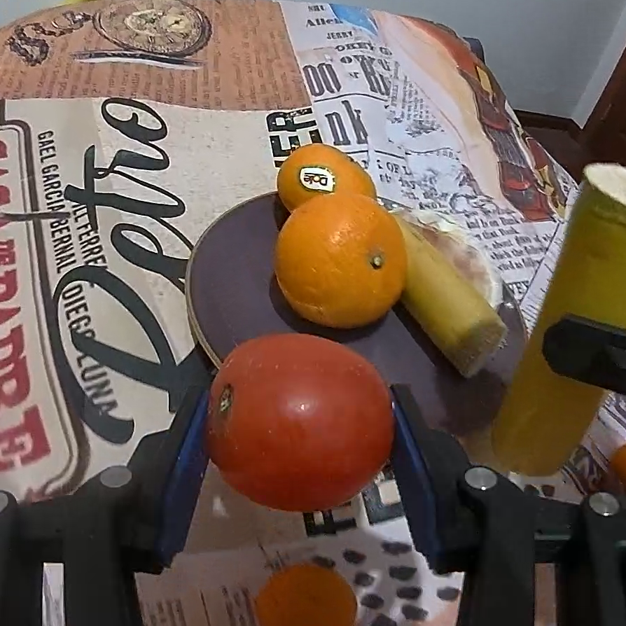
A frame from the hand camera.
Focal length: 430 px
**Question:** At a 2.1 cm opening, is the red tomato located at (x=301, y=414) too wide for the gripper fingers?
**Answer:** yes

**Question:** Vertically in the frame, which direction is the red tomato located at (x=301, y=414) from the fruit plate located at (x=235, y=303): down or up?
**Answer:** down

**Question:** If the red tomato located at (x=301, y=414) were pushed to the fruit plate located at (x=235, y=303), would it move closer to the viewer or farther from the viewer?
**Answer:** farther

